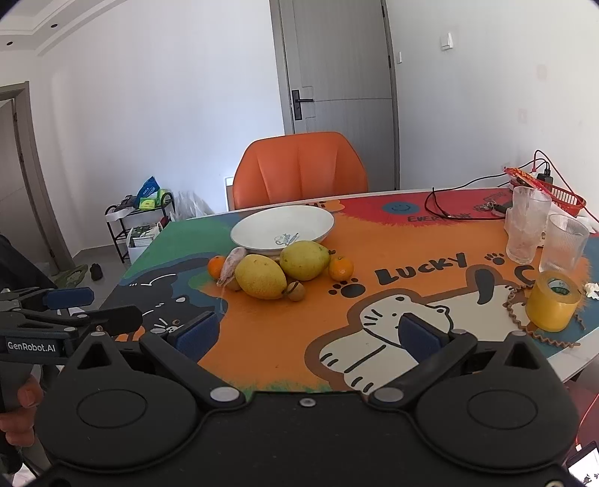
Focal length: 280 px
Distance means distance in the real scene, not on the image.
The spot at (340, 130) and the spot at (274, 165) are 123.1 centimetres apart.
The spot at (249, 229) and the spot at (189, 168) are 176.5 centimetres apart.
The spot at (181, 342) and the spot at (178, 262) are 49.1 centimetres apart.
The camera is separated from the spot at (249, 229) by 57.4 centimetres.
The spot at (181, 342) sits 9.7 centimetres from the camera.
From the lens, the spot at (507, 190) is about 73.5 centimetres away.
